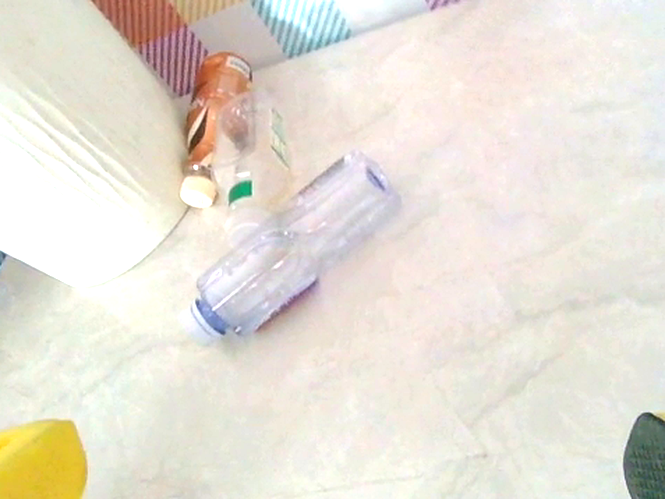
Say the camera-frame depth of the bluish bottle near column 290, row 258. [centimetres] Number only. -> 38.3
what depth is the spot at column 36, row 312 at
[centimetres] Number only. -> 59.0
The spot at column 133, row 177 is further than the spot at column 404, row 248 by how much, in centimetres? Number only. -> 11.0
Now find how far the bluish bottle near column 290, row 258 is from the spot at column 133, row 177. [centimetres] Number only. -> 20.4
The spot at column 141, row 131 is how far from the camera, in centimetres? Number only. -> 50.1
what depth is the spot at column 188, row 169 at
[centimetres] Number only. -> 53.2
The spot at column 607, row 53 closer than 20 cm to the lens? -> no
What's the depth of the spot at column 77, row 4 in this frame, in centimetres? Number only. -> 45.9
